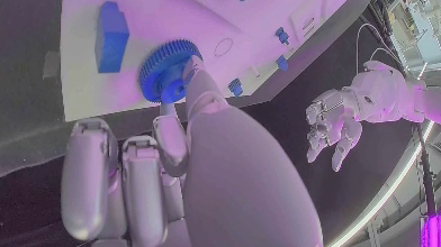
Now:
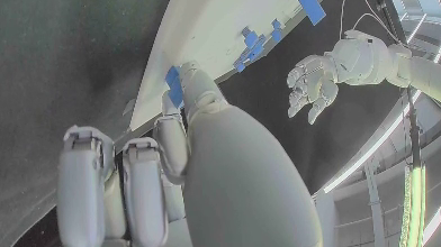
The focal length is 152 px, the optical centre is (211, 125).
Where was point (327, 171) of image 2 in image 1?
[331, 231]
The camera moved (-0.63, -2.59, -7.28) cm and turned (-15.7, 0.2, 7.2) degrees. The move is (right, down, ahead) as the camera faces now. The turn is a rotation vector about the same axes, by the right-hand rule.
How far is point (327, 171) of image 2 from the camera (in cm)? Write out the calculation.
Match in image 1: (331, 231)
Lens distortion: too large to triangulate
Estimated depth ≈ 105.0 cm
